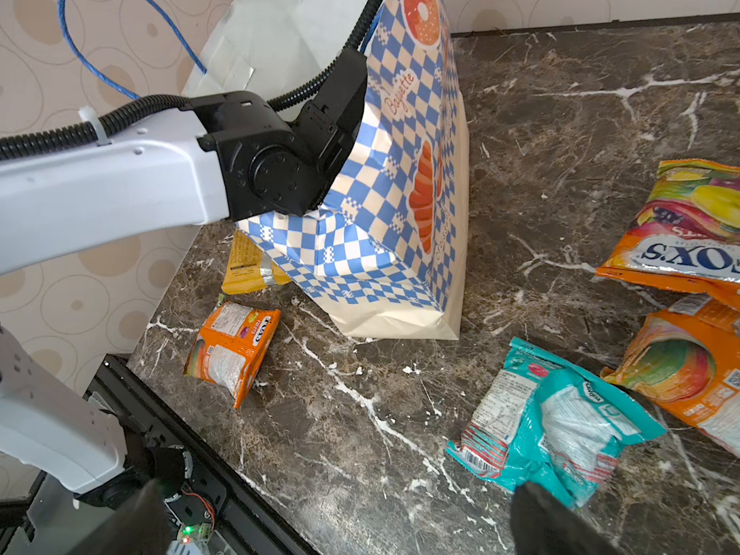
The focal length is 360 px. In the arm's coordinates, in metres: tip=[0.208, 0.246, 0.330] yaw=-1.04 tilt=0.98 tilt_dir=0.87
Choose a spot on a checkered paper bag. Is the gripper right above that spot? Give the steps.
Checkered paper bag: at (375, 253)
Spot straight below the gripper: (485, 487)
Gap right in the image ≈ -0.027 m
Gap up in the image ≈ 0.141 m
Image right, in the arm's axes = (cos(yaw), sin(yaw)) = (cos(-1.04), sin(-1.04)) = (0.506, -0.862)
Image up, in the arm's axes = (-sin(yaw), cos(yaw)) = (0.862, 0.506)
Move = gap right × image right + gap up × image up = -0.027 × (0.506, -0.862) + 0.141 × (0.862, 0.506) = (0.108, 0.095) m
Goal = tip + move = (0.208, 0.246) + (0.108, 0.095) = (0.316, 0.341) m
Distance to move = √(0.108² + 0.095²) = 0.144 m
Lined up (within 0.02 m)? 0.144 ≥ 0.02, so no
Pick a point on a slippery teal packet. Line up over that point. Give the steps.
Slippery teal packet: at (549, 431)
Spot straight below the gripper: (485, 487)
Gap right in the image ≈ 0.064 m
Gap up in the image ≈ 0.042 m
Image right, in the arm's axes = (cos(yaw), sin(yaw)) = (cos(-1.04), sin(-1.04)) = (0.506, -0.862)
Image up, in the arm's axes = (-sin(yaw), cos(yaw)) = (0.862, 0.506)
Move = gap right × image right + gap up × image up = 0.064 × (0.506, -0.862) + 0.042 × (0.862, 0.506) = (0.069, -0.034) m
Goal = tip + move = (0.208, 0.246) + (0.069, -0.034) = (0.277, 0.212) m
Distance to move = √(0.069² + (-0.034)²) = 0.077 m
Lined up before moving (within 0.02 m)? 0.077 ≥ 0.02, so no
